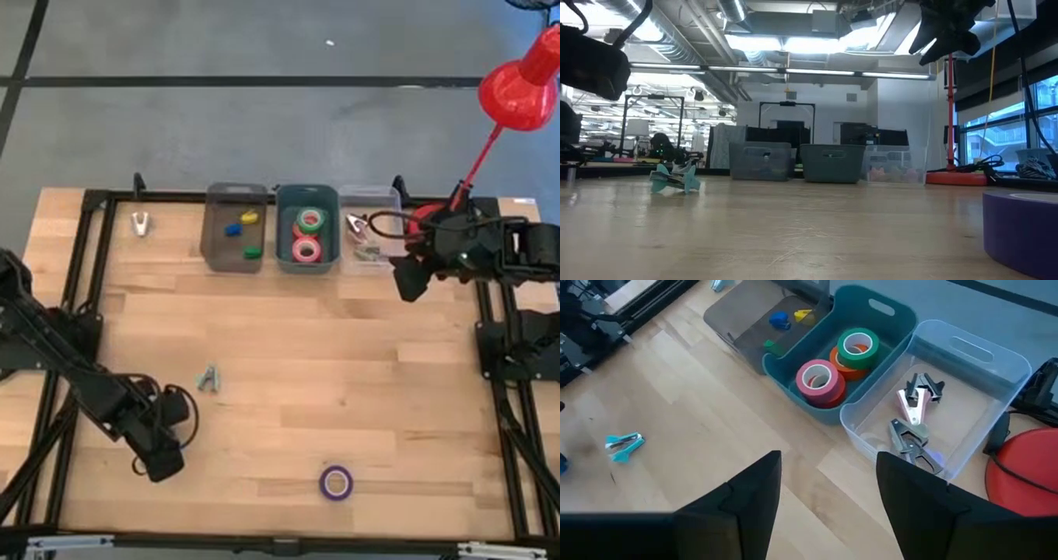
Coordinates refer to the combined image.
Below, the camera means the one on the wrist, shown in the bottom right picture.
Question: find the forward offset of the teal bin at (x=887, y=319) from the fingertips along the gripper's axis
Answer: About 32.2 cm, forward only.

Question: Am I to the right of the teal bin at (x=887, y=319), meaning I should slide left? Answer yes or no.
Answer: No

